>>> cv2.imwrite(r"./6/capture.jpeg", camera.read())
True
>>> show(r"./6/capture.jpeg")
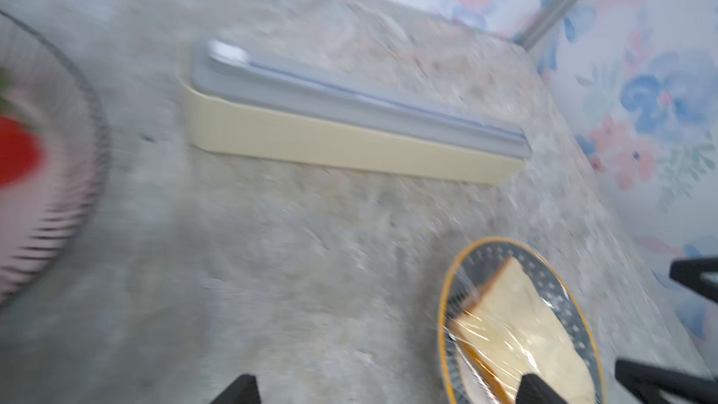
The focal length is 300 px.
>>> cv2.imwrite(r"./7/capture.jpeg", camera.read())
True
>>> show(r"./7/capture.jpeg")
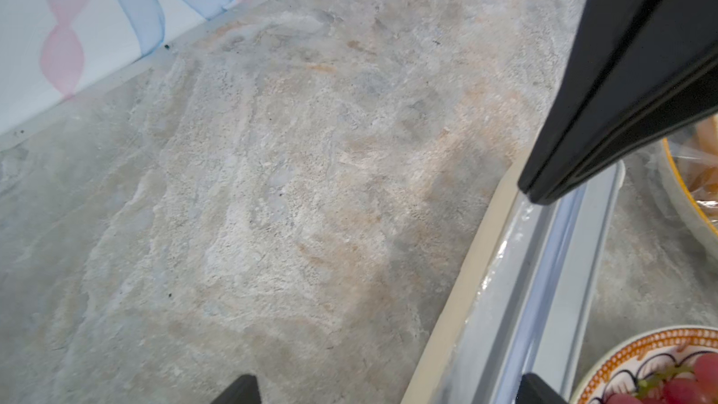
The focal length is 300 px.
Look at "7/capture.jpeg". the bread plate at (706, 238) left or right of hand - Right.
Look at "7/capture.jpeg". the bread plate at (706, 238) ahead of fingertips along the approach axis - 10.6 cm.
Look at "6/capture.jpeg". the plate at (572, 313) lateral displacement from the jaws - Right: 19.7 cm.
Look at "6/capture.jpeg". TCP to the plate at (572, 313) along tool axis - 18.3 cm.
